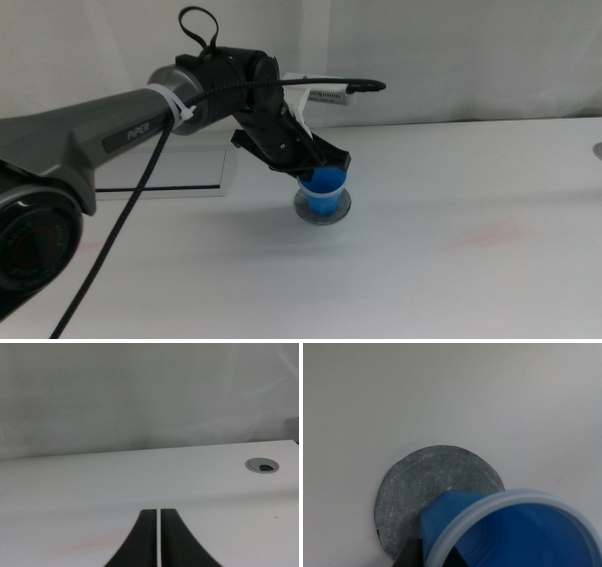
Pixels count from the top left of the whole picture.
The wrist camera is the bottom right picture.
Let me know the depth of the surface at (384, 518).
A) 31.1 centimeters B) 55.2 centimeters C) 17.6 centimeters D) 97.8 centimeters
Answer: C
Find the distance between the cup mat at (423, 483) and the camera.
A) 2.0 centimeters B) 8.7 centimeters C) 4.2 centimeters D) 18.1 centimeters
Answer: D
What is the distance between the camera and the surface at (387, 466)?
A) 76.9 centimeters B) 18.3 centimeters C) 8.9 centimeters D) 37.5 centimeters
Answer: B
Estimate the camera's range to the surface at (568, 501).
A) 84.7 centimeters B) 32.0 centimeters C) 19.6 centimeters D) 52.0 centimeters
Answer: C
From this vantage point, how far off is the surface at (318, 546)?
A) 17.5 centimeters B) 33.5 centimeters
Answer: A
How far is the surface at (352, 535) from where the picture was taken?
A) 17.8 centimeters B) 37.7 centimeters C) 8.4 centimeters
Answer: A
